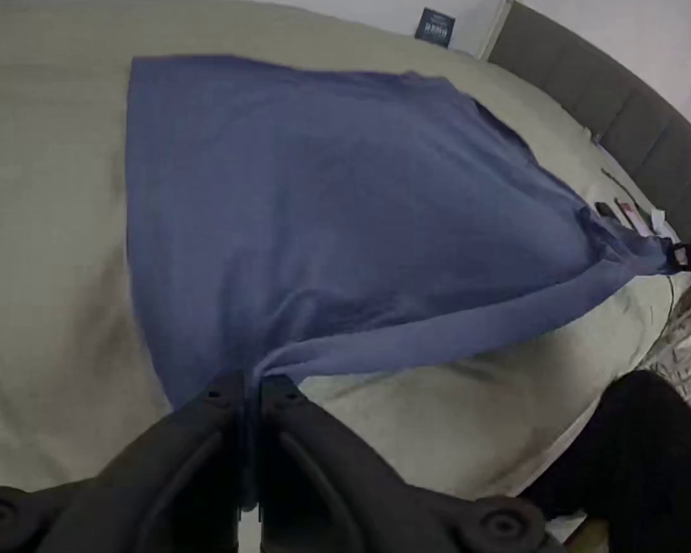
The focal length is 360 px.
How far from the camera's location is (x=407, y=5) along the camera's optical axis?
1.050 metres

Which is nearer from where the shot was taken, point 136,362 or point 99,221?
point 136,362

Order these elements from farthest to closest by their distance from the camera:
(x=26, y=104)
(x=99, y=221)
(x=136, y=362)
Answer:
(x=26, y=104)
(x=99, y=221)
(x=136, y=362)

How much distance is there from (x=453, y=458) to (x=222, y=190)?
0.865 feet

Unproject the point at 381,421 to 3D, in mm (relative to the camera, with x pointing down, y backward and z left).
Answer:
(93, -221, -26)

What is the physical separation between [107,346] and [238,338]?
0.254ft

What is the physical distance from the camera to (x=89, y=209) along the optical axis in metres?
0.207

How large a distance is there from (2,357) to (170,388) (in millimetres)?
101

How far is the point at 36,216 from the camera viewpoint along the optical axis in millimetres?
183

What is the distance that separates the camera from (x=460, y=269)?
32.7 centimetres

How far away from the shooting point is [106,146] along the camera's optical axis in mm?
246

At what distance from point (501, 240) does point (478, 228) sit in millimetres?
32

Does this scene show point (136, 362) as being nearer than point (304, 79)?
Yes

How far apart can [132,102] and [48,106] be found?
9.5 centimetres

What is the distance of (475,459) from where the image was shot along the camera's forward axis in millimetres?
230

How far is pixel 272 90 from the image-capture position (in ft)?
1.254

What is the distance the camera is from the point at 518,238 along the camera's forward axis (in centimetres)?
39.9

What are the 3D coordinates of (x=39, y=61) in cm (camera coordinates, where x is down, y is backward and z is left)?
(-28.2, -28.4, 39.2)

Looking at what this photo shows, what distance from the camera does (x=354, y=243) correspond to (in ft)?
0.960

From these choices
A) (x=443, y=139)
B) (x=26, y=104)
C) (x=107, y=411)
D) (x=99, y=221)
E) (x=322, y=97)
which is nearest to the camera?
(x=107, y=411)

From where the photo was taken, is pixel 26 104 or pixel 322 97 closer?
pixel 26 104

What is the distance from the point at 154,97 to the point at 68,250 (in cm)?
21.9

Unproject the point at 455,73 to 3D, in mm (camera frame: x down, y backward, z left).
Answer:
(-522, -843, -325)
